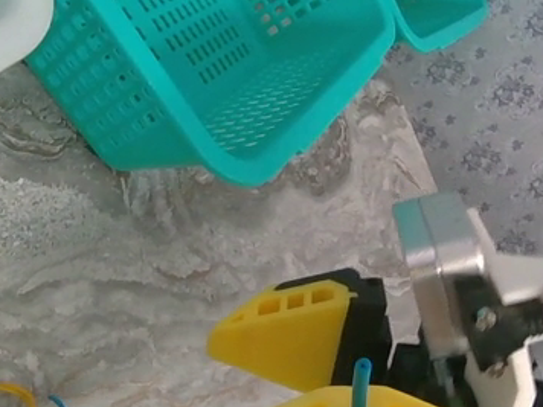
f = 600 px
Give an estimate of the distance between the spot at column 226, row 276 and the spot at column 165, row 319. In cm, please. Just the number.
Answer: 5.7
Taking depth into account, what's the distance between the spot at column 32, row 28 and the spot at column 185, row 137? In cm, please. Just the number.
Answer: 7.1
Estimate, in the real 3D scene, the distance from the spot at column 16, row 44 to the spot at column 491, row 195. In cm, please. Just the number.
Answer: 60.4
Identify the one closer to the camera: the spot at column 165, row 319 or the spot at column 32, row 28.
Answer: spot at column 32, row 28
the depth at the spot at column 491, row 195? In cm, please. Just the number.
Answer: 70.3
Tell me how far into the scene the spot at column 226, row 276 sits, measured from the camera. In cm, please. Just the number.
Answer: 39.7
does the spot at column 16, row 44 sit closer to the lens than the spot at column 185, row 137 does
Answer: yep
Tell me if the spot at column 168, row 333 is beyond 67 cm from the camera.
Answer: nope
